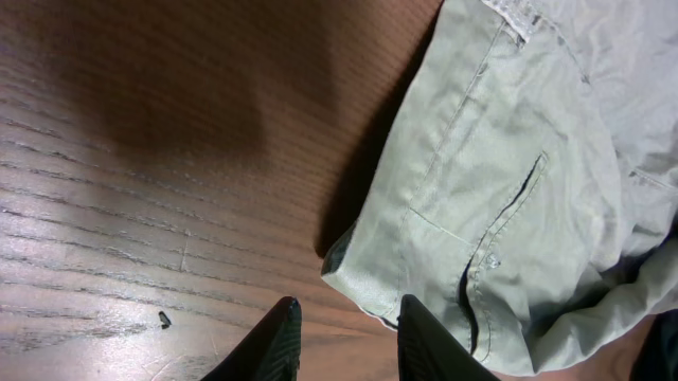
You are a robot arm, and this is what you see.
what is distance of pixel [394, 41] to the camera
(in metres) 0.149 metres.
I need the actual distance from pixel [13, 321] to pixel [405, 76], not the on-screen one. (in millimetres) 169 millimetres.
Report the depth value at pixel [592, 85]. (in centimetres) 22.8 centimetres.
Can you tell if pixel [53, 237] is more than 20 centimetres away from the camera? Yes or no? No.
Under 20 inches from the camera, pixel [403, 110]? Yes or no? Yes.
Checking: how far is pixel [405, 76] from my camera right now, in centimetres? 15.7 centimetres.
